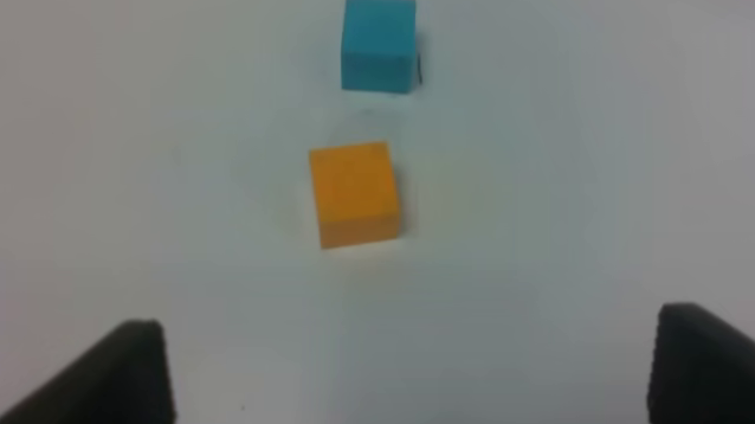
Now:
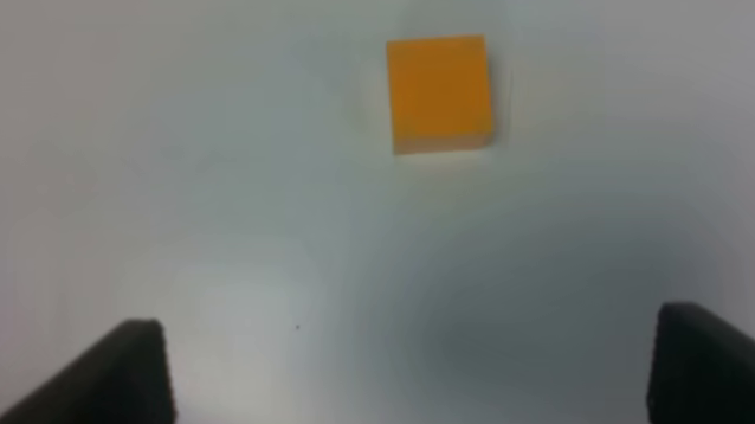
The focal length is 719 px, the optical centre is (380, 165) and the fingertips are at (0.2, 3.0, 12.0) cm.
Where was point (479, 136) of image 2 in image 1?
[392, 223]
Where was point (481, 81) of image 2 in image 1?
[387, 174]
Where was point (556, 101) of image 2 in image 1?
[453, 198]
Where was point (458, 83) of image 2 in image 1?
[369, 177]
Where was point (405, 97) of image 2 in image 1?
[326, 190]
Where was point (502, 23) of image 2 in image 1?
[402, 143]
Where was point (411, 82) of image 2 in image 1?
[330, 178]
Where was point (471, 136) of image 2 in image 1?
[383, 219]
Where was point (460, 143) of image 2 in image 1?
[376, 230]
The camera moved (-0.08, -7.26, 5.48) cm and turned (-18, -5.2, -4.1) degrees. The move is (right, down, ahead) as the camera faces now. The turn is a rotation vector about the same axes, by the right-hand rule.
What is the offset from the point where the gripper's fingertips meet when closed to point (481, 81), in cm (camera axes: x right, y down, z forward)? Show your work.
Match in image 1: (387, 174)
Lens distortion: small
Without the rotation = (387, 174) rotated by (18, 5.2, 4.1) degrees = (463, -56)
Shift in y = -56 - 81 = -137 px
Pixels from centre = -56 - 165 = -221 px
Depth = (focal length * move down - pixels from centre * move ahead) / shift = (719 * (-7.26) - (-221) * 5.48) / (-137) = (-5219.94 - (-1211.08)) / (-137) = -4008.86 / (-137) = 29.3 cm
Right of the camera = (x - centre x) * depth / focal length = (481 - 380) * 29.3 / 719 = 4.1 cm
Down from the camera = (y - centre y) * depth / focal length = (81 - 165) * 29.3 / 719 = -3.4 cm
Offset = (right, down, depth) - fingertips = (4.1, -3.4, 29.3) - (0.2, 3.0, 12.0) = (3.9, -6.4, 17.3) cm
Would the fingertips close on that exact spot? no
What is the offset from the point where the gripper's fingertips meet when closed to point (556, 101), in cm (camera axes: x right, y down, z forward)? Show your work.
Match in image 1: (453, 198)
Lens distortion: small
Without the rotation = (453, 198) rotated by (18, 5.2, 4.1) degrees = (530, -26)
Shift in y = -26 - 101 = -127 px
Pixels from centre = -26 - 165 = -191 px
Depth = (focal length * move down - pixels from centre * move ahead) / shift = (719 * (-7.26) - (-191) * 5.48) / (-127) = (-5219.94 - (-1046.68)) / (-127) = -4173.26 / (-127) = 32.9 cm
Right of the camera = (x - centre x) * depth / focal length = (556 - 380) * 32.9 / 719 = 8.1 cm
Down from the camera = (y - centre y) * depth / focal length = (101 - 165) * 32.9 / 719 = -2.9 cm
Offset = (right, down, depth) - fingertips = (8.1, -2.9, 32.9) - (0.2, 3.0, 12.0) = (7.9, -5.9, 20.9) cm
Would the fingertips close on that exact spot? no
